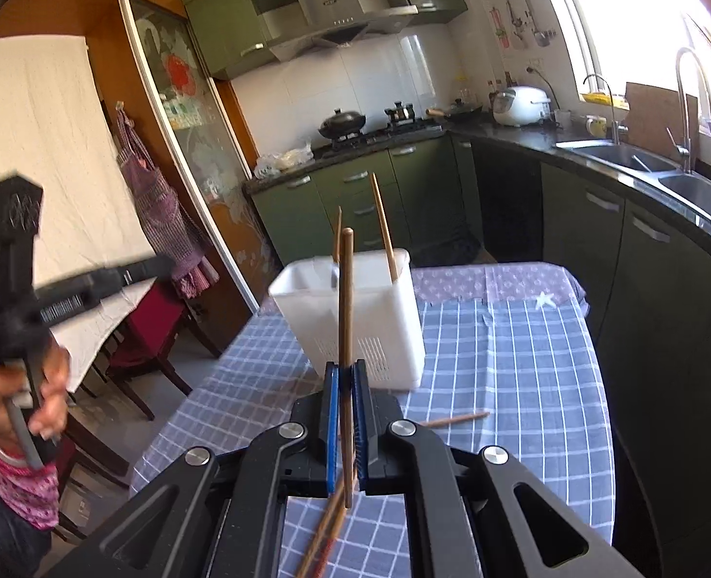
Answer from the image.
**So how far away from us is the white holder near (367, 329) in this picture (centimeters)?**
29.3 cm

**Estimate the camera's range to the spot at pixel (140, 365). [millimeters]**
1162 mm

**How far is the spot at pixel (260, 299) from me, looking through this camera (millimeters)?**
1575 mm

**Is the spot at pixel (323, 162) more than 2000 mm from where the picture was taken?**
no

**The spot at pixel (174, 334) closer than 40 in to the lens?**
no

